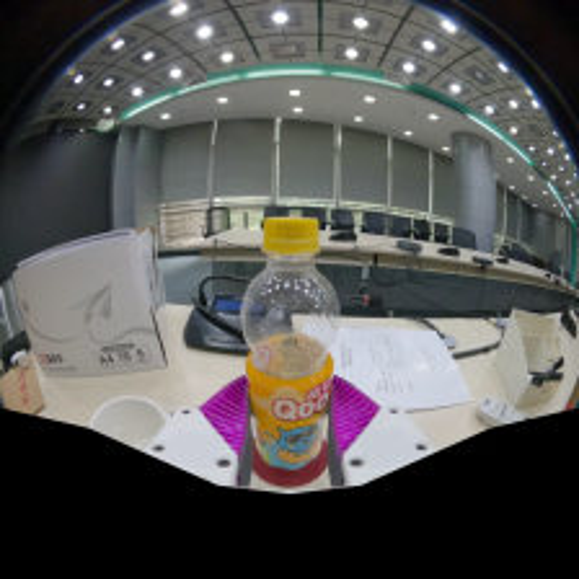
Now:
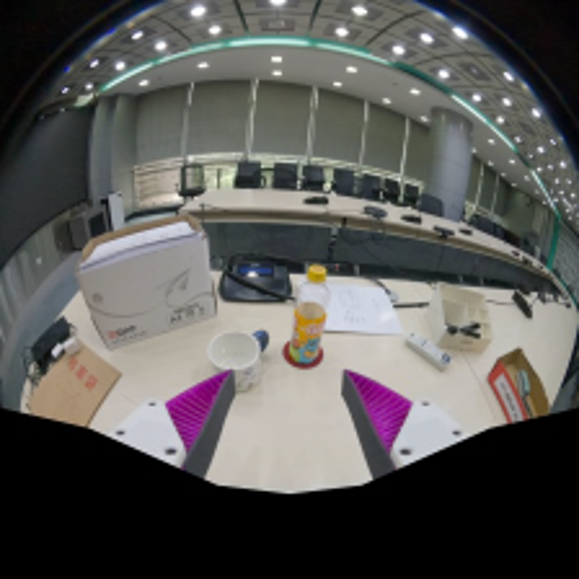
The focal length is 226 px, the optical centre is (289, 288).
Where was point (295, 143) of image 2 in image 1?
[323, 186]
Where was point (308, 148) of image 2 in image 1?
[335, 191]
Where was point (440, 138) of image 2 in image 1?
[464, 165]
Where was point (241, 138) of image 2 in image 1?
[268, 181]
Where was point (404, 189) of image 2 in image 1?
[434, 229]
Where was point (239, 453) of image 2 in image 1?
out of view
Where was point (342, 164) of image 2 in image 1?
[370, 206]
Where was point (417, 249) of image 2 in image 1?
[456, 286]
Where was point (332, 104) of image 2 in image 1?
[355, 142]
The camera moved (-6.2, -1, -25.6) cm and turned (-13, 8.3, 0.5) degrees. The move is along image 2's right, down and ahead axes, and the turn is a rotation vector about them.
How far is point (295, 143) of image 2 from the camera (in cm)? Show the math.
In image 1: (323, 186)
Lens distortion: too large to triangulate
Estimated depth ≈ 426.3 cm
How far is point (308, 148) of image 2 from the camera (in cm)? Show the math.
In image 1: (335, 191)
Lens distortion: too large to triangulate
Estimated depth ≈ 438.3 cm
